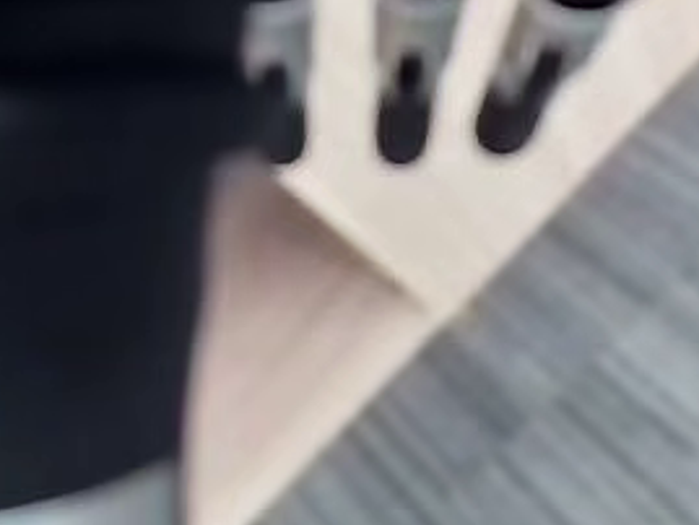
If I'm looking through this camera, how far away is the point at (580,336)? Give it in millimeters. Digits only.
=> 636
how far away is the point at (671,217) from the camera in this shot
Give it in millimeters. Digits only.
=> 639
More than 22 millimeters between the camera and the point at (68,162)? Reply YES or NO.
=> YES
